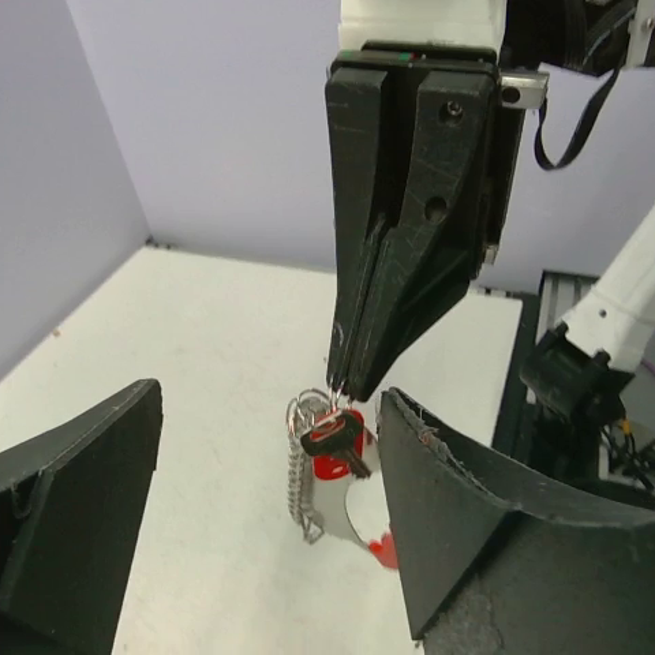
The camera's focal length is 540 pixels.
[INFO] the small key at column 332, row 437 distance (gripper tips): 6.6 centimetres.
